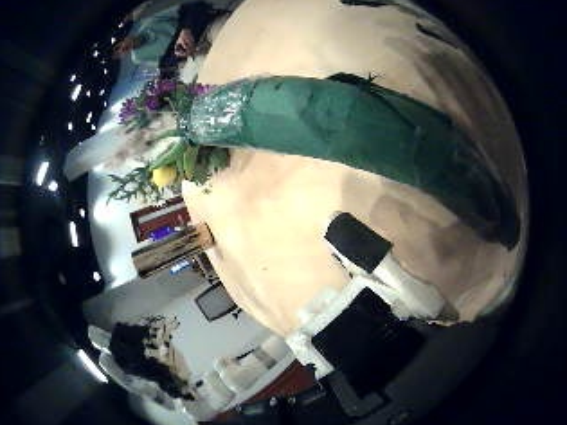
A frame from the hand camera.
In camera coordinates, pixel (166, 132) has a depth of 0.085 m.
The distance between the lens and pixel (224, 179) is 0.238 m.
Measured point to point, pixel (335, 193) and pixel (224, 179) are 0.207 m apart.
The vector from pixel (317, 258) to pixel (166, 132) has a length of 0.201 m.
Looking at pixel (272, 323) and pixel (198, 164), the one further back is pixel (272, 323).
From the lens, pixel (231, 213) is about 0.264 m away.
